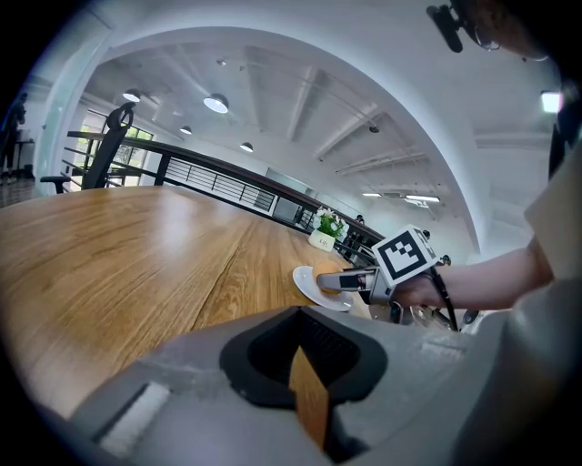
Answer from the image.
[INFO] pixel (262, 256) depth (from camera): 0.337 metres
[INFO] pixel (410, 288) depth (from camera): 0.157 metres
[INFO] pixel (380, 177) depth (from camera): 4.169 metres
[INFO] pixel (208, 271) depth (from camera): 0.199 metres
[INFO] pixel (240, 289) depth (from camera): 0.198 metres
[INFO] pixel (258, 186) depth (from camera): 0.808 metres
